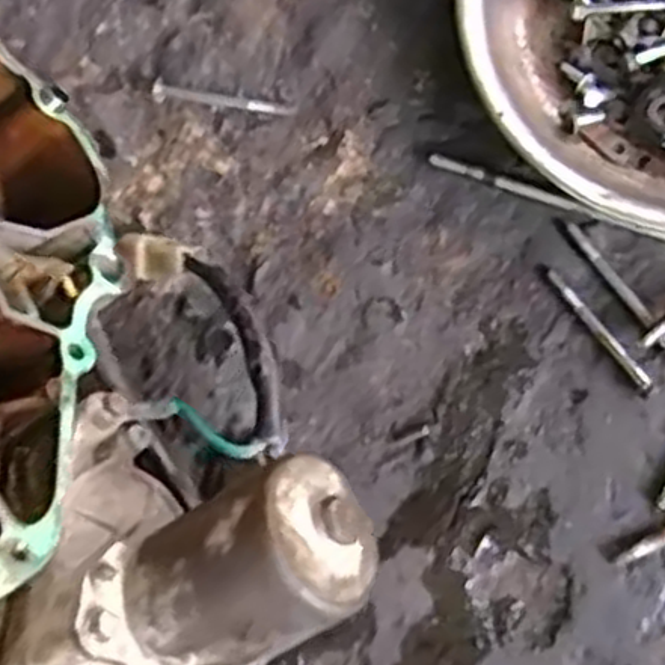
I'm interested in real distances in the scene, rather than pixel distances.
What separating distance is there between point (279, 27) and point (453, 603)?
25.5 centimetres

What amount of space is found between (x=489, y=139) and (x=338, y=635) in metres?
0.208

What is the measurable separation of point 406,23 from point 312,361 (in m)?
0.159

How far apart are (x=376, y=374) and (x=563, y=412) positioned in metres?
0.077

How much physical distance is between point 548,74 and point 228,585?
25.1 cm

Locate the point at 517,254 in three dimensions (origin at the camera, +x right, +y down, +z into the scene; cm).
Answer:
(7.8, -3.3, 40.7)

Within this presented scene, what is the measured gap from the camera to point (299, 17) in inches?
17.36

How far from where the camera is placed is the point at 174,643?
0.308 metres

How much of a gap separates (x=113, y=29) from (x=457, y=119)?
0.160 metres

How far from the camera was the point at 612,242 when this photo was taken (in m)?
0.400

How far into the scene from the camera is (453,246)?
413 mm

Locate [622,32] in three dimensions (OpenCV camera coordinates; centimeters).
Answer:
(12.8, -13.3, 40.7)

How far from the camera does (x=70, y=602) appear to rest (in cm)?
31.0

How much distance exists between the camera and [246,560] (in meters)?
0.291

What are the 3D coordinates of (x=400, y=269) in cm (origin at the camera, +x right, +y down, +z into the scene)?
(2.9, -2.7, 41.3)

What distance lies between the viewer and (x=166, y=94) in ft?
1.444

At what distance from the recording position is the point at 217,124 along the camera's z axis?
440 mm

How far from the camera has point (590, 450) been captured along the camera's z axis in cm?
38.4
